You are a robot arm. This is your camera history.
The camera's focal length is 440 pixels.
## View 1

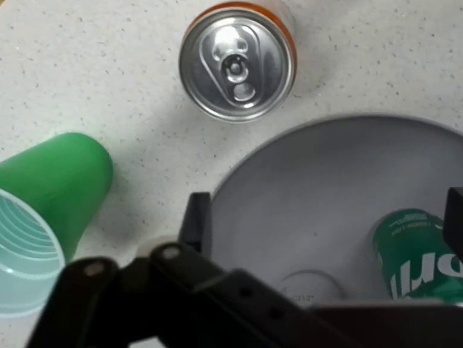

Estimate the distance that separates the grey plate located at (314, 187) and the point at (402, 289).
9.6 centimeters
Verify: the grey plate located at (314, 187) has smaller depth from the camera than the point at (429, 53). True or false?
false
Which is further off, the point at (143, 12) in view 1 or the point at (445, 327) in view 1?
the point at (143, 12) in view 1
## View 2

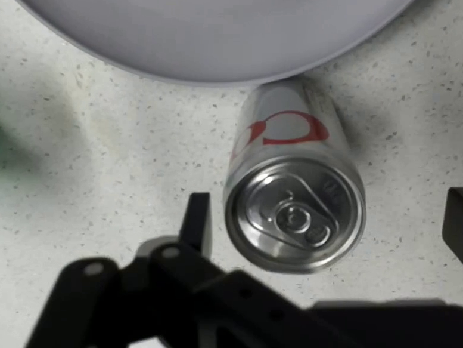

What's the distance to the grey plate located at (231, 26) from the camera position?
22.1 centimeters
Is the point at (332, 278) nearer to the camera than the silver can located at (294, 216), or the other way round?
the silver can located at (294, 216)
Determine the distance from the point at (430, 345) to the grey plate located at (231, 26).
17.9 centimeters
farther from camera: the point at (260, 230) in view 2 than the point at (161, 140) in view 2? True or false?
false
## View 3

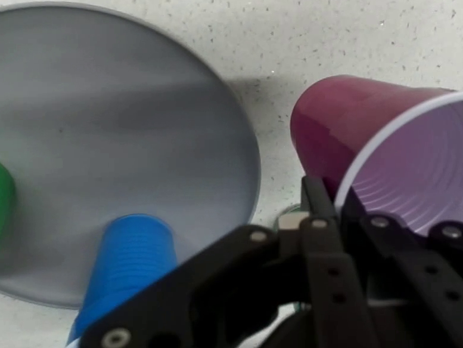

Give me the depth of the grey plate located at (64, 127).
31.4 centimeters
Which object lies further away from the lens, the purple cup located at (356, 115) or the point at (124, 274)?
the point at (124, 274)
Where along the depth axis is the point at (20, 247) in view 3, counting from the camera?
36.4 centimeters
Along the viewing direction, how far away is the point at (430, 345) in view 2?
8.6 centimeters
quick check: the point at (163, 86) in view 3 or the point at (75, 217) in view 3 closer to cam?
the point at (163, 86) in view 3
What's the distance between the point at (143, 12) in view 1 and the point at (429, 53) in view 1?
19.1 centimeters
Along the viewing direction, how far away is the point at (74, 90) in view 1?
32.0 centimeters
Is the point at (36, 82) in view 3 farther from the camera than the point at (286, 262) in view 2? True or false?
true
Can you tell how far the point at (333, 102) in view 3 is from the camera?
21.1 centimeters
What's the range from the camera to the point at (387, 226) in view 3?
12.6 centimeters
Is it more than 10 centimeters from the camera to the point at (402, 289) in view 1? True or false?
true
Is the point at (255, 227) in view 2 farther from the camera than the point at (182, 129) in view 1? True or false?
false
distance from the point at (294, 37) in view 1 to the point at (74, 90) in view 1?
16.3 centimeters
